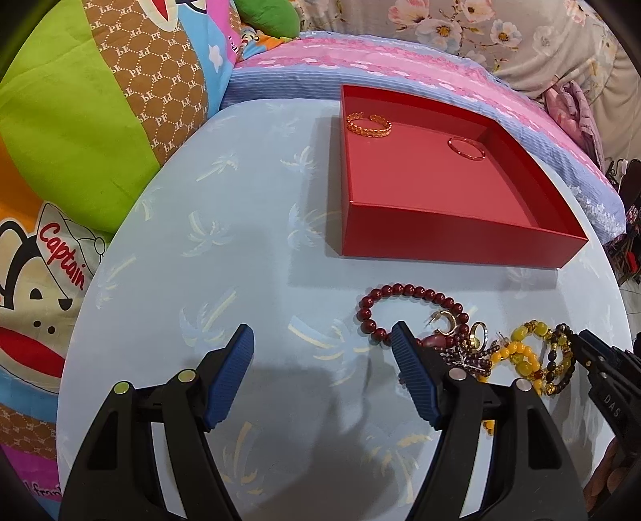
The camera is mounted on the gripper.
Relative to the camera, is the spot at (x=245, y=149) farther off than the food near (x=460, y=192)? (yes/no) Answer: not visible
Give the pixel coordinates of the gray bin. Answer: gray bin not found
